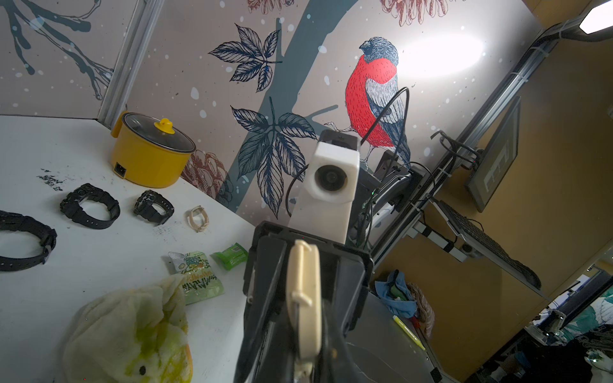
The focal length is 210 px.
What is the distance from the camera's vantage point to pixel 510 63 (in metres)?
0.640

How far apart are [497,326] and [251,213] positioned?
3.717 feet

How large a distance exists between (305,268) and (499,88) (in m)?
0.884

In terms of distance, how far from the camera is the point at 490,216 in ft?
2.631

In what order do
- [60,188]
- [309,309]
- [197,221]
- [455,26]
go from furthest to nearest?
1. [455,26]
2. [197,221]
3. [60,188]
4. [309,309]

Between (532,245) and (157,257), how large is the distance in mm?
1227

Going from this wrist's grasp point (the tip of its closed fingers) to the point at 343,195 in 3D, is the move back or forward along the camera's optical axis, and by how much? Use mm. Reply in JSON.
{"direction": "forward", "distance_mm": 50}

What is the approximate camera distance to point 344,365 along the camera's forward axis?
0.062 metres

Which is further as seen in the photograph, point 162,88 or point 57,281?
point 162,88

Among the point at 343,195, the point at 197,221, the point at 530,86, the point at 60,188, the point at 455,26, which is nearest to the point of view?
the point at 343,195

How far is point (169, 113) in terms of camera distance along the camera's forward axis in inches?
28.14

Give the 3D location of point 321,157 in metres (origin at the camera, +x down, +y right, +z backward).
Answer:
(-0.018, 0.011, -0.135)

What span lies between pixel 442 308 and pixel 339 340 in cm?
106.9

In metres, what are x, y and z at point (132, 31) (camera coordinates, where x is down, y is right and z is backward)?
(-0.442, -0.523, -0.649)

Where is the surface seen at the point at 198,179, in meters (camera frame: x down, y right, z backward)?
(-0.026, -0.380, -0.767)

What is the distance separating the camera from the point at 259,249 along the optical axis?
155 millimetres

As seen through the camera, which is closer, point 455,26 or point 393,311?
point 455,26

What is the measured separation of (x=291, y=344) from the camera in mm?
72

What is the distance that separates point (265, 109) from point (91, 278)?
0.538 m

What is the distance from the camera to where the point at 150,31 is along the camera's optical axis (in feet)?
2.191

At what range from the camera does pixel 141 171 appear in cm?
53.0

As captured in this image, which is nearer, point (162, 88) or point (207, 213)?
point (207, 213)

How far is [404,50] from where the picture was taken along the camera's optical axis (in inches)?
24.22

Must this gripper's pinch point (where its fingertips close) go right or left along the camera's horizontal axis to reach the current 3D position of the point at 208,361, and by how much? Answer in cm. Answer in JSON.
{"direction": "left", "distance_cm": 14.5}

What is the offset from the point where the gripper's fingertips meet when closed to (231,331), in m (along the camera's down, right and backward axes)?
(0.190, -0.131, -0.287)

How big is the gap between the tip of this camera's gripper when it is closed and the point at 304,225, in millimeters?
88

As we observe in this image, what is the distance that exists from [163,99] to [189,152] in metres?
0.268
